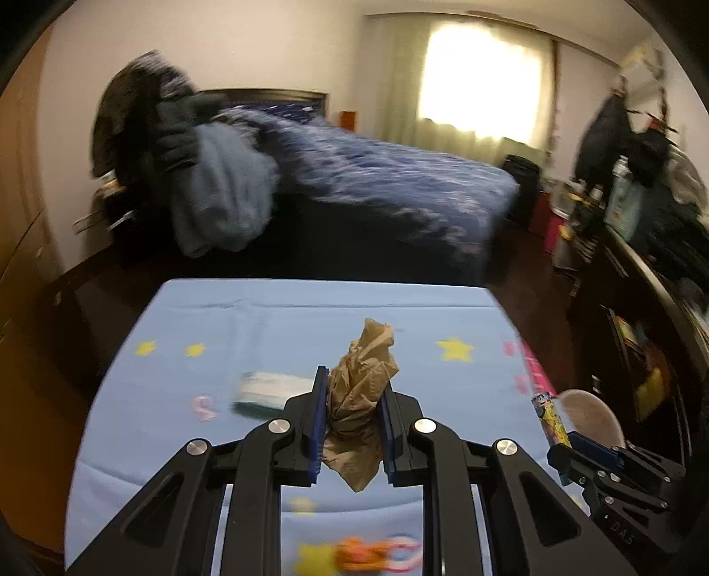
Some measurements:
Estimate how far from the lens point (283,292) is. A rough figure will do. 39cm
Nearer to camera: point (231,289), or point (426,180)? Point (231,289)
Say how far point (521,178) is from point (360,180). A rough figure will do. 232cm
Looking at this photo, is point (521,178) farther from the camera than point (257,295)? Return a boolean. True
